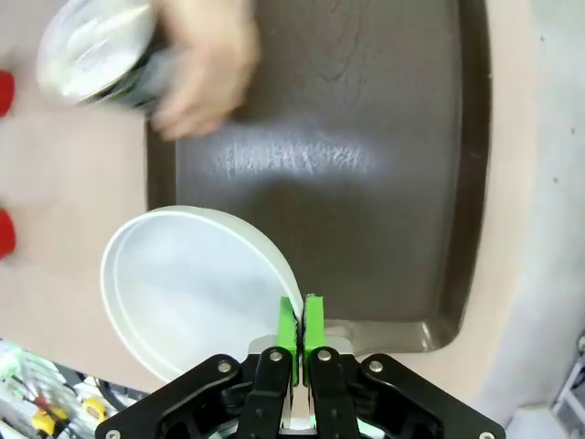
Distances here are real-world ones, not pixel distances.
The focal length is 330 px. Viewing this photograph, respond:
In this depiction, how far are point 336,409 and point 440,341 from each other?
0.25 meters

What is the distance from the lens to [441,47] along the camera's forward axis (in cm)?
23.9

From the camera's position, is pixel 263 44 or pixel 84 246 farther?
pixel 84 246

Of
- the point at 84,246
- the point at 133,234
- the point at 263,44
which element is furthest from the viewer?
the point at 84,246

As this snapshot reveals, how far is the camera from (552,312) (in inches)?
44.85

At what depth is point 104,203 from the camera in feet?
0.99

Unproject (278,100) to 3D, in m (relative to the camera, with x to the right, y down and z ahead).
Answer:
(-0.015, -0.105, 0.262)

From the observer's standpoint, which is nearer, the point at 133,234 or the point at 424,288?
the point at 133,234

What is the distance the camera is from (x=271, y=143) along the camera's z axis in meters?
0.27

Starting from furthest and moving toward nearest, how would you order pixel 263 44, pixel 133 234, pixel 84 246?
pixel 84 246 → pixel 263 44 → pixel 133 234

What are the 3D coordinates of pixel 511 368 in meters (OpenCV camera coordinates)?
(1.013, 0.668, 1.238)

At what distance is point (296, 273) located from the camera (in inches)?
11.71

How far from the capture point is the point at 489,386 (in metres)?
1.27

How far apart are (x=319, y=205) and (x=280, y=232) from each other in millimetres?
42

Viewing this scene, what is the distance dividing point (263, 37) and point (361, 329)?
0.28m

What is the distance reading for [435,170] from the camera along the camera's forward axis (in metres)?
0.27

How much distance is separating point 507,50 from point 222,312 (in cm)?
32.1

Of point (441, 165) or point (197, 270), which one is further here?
point (441, 165)

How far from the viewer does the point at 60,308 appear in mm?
342

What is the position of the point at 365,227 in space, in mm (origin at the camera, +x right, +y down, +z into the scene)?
(59, 1, 282)

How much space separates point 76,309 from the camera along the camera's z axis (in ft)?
1.11

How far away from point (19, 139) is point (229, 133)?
0.28 meters

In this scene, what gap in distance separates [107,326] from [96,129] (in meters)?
0.23
